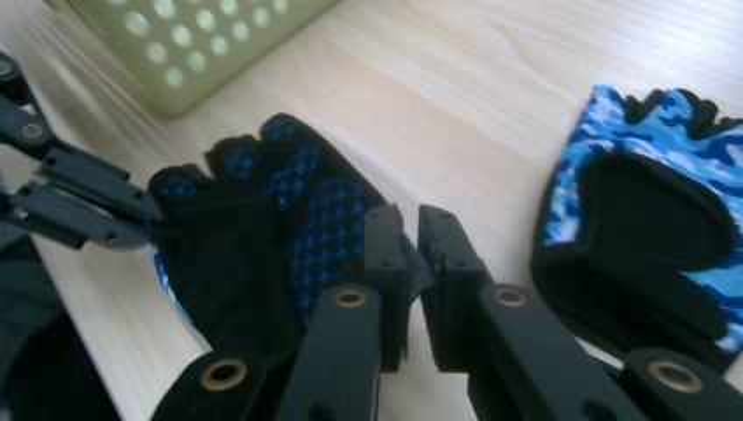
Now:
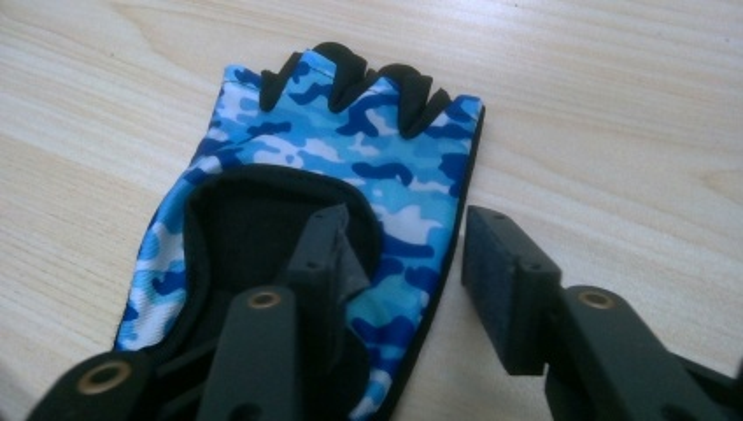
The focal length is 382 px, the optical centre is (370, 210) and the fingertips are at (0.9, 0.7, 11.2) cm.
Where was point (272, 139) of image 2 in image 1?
[642, 142]
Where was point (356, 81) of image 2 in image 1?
[711, 122]
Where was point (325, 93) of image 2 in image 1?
[684, 124]
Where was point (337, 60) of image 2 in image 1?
[695, 103]
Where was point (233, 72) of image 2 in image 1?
[607, 90]
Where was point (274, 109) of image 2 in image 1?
[639, 123]
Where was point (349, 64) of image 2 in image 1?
[709, 108]
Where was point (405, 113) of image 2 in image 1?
out of view
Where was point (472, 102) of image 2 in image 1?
out of view
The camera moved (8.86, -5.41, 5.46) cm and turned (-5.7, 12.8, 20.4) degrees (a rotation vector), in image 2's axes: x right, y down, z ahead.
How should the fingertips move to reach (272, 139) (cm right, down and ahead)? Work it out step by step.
Match in image 1: (642, 142)
Lens distortion: small
Without the rotation = (642, 142) rotated by (5.7, -12.8, -20.4) degrees = (495, 43)
Parallax in x = 495 - 272 = 223 px
Pixels from centre = 495 - 370 = 125 px
Depth = (focal length × move right - pixels from centre × move ahead) / parallax = (382 × 8.86 - 125 × 5.46) / 223 = (3384.52 - 682.5) / 223 = 2702.02 / 223 = 12.1 cm
Right of the camera = (x - centre x) × depth / focal length = (272 - 370) × 12.1 / 382 = -3.1 cm
Down from the camera = (y - centre y) × depth / focal length = (139 - 210) × 12.1 / 382 = -2.2 cm
Offset = (right, down, depth) - fingertips = (-3.1, -2.2, 12.1) - (0.9, 0.7, 11.2) = (-4.0, -2.9, 0.9) cm
Is that point where the fingertips would close? no
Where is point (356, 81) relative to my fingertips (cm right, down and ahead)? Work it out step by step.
Match in image 1: (711, 122)
Lens distortion: small
Without the rotation = (711, 122) rotated by (5.7, -12.8, -20.4) degrees = (542, 8)
Parallax in x = 542 - 356 = 186 px
Pixels from centre = 542 - 370 = 172 px
Depth = (focal length × move right - pixels from centre × move ahead) / parallax = (382 × 8.86 - 172 × 5.46) / 186 = (3384.52 - 939.12) / 186 = 2445.4 / 186 = 13.1 cm
Right of the camera = (x - centre x) × depth / focal length = (356 - 370) × 13.1 / 382 = -0.5 cm
Down from the camera = (y - centre y) × depth / focal length = (81 - 210) × 13.1 / 382 = -4.4 cm
Offset = (right, down, depth) - fingertips = (-0.5, -4.4, 13.1) - (0.9, 0.7, 11.2) = (-1.4, -5.1, 1.9) cm
Is that point where the fingertips would close? no
